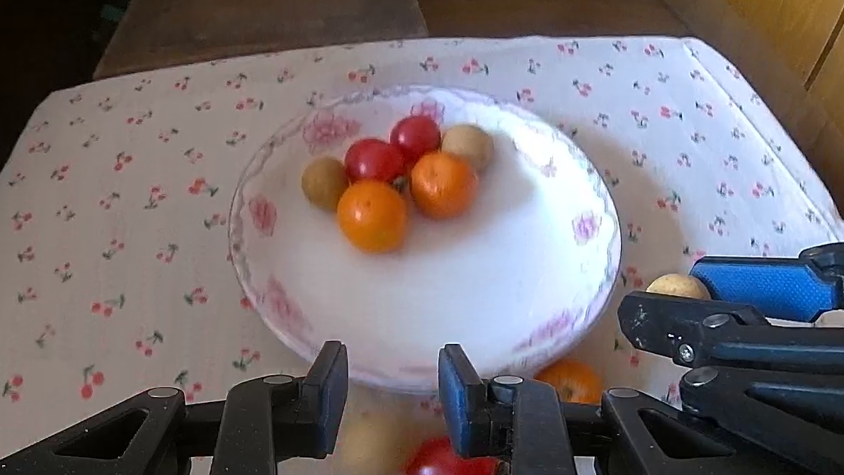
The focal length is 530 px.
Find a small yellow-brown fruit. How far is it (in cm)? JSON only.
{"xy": [325, 181], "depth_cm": 26.5}
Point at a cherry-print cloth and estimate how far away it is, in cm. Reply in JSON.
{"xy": [93, 287], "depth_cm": 25.0}
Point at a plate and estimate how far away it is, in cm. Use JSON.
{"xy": [510, 281], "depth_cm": 25.5}
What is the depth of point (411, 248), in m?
0.267
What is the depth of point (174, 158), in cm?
31.5
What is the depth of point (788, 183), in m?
0.303
